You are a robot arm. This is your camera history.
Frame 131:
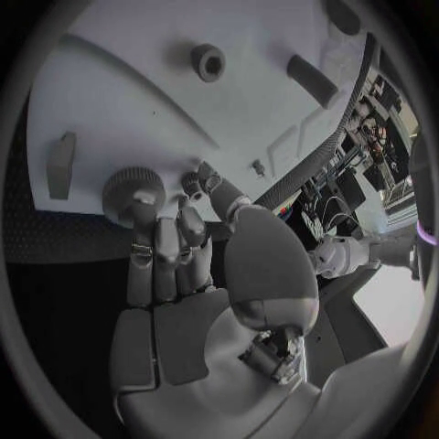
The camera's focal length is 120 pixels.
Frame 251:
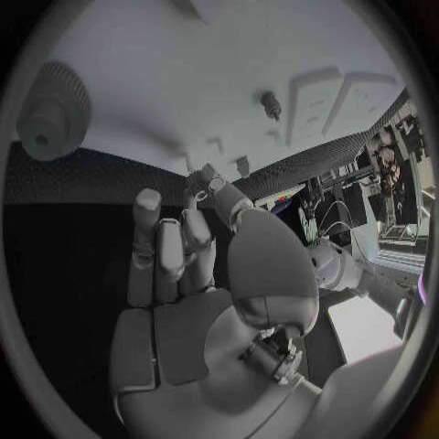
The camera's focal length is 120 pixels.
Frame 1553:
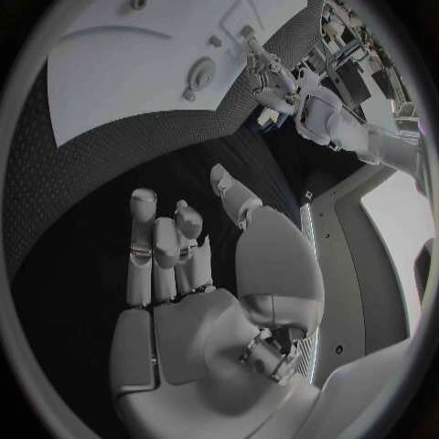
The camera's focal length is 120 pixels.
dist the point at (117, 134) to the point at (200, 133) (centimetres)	30
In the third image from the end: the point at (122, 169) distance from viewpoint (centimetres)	8
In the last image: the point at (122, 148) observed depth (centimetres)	18
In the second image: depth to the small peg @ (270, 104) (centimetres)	8
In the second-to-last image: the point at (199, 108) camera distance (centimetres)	8
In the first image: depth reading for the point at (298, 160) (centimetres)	24
